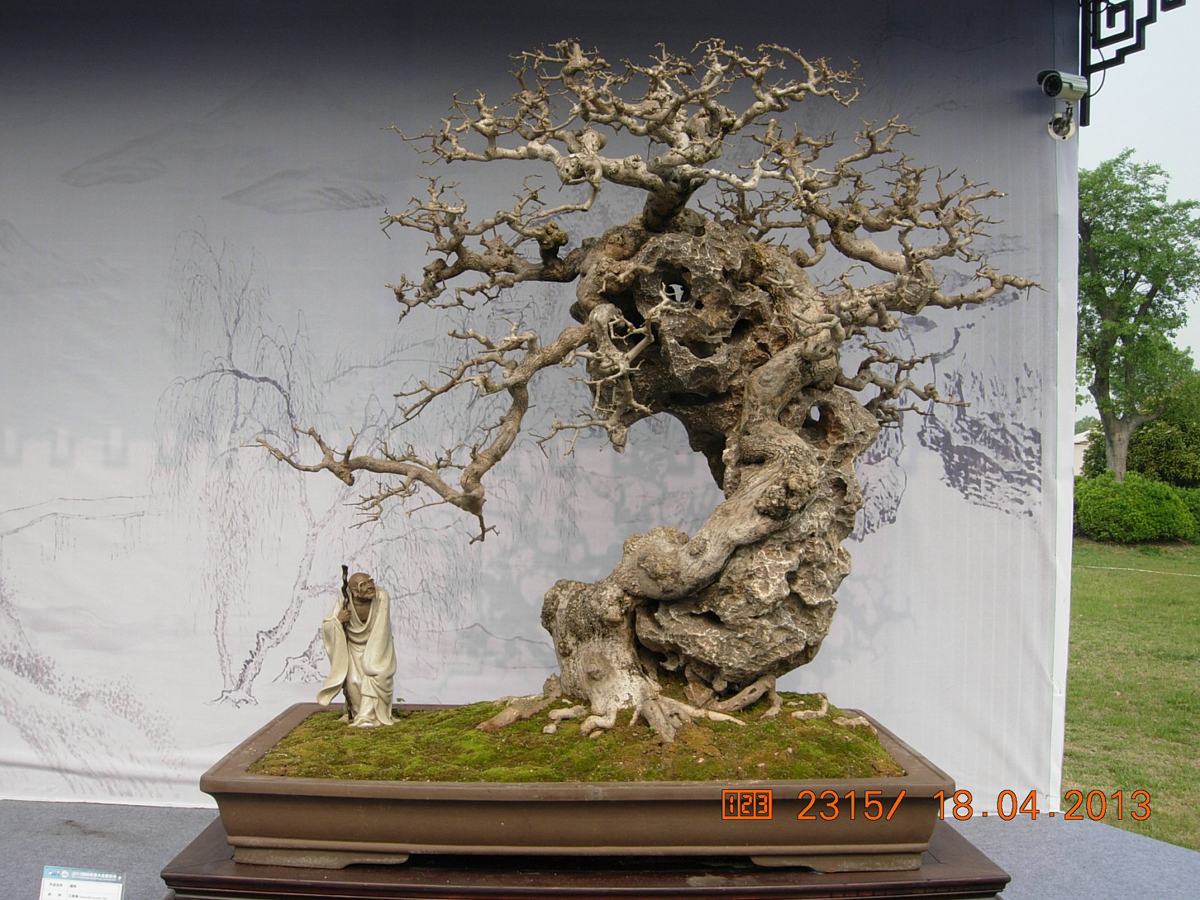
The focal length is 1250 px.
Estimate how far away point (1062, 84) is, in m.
3.465
